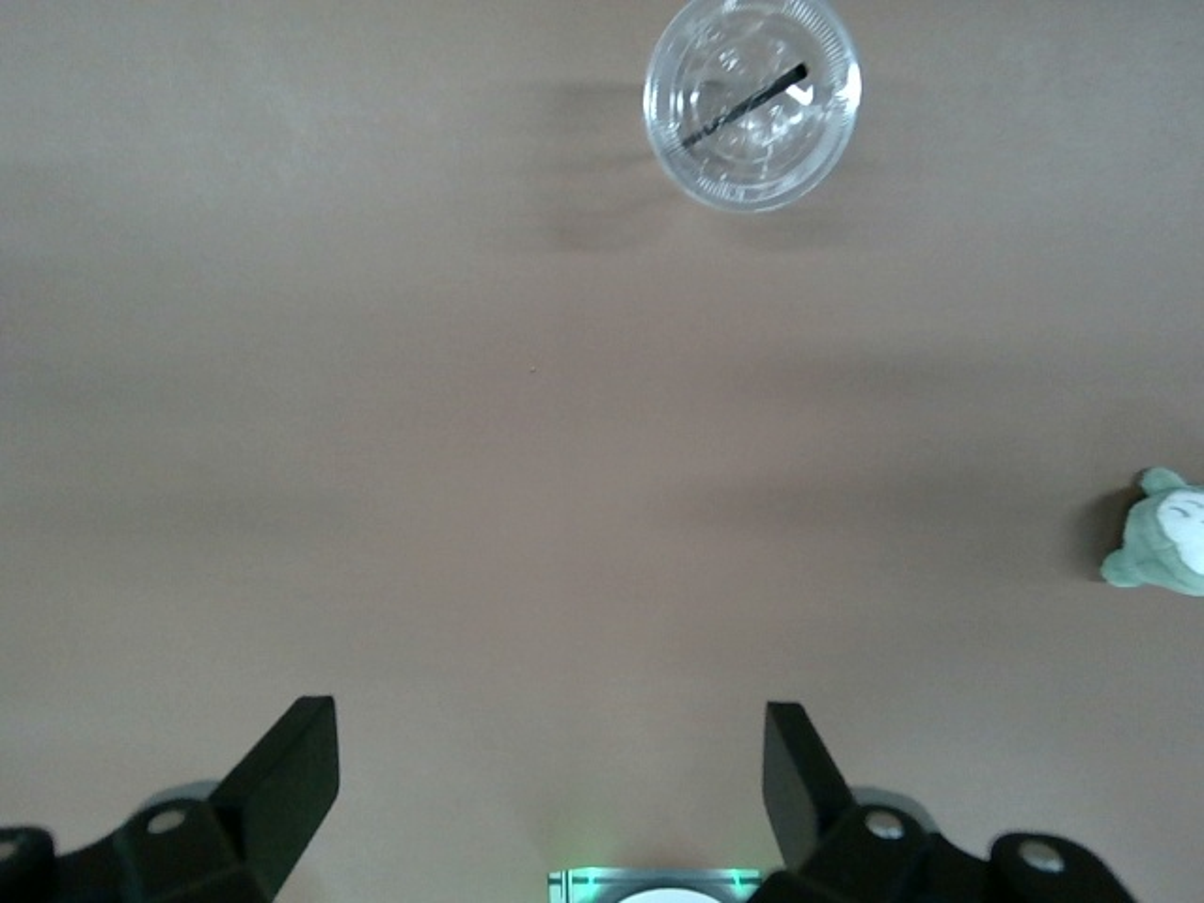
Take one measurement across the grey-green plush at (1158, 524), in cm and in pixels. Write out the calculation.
True size ~ 8.6 cm
Edge pixels: (1151, 586), (1165, 470)
Size in the image = sqrt((1165 - 1151)**2 + (586 - 470)**2) = 117 px
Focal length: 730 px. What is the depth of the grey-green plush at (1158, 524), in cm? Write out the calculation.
Distance from the camera = focal length * true size / size in the image = 730 * 8.6 / 117 = 53.7 cm
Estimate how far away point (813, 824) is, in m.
0.114
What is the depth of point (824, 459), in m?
0.532
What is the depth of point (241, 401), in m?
0.520
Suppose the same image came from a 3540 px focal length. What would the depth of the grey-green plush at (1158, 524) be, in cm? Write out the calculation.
Distance from the camera = focal length * true size / size in the image = 3540 * 8.6 / 117 = 260.2 cm
